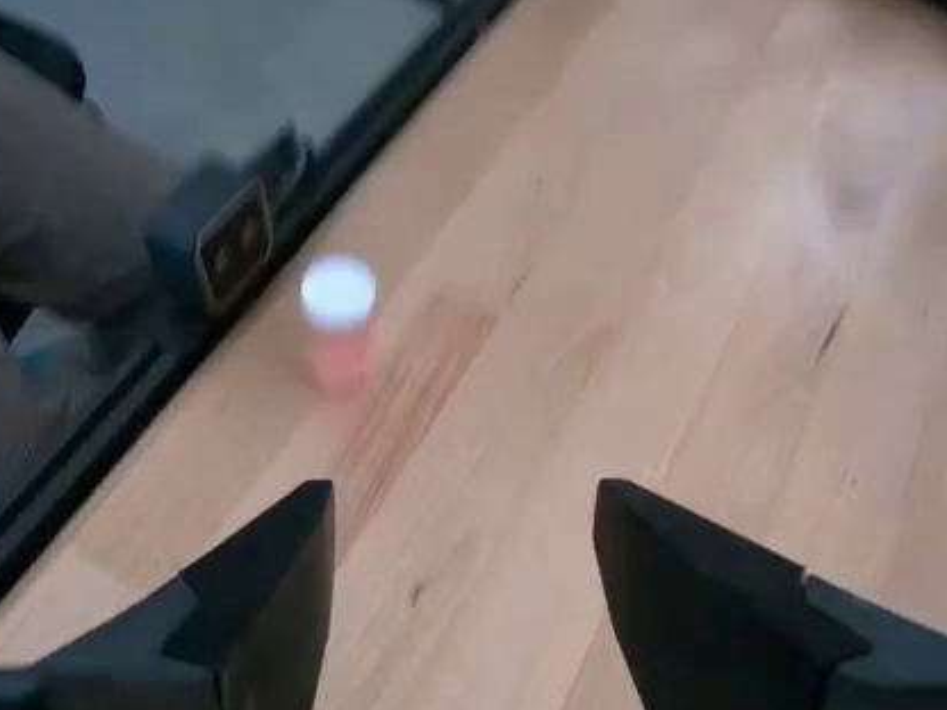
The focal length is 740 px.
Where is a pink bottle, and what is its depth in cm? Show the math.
Pixel: (340, 283)
Edge pixels: (310, 325), (369, 325)
Apparent span = 369 − 310 = 59 px
True span ≈ 2.1 cm
Depth = focal length × true span ÷ apparent span = 740 × 2.1 ÷ 59 = 26.3 cm
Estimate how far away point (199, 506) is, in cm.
28.6
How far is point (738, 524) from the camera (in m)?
0.299
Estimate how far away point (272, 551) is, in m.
0.081
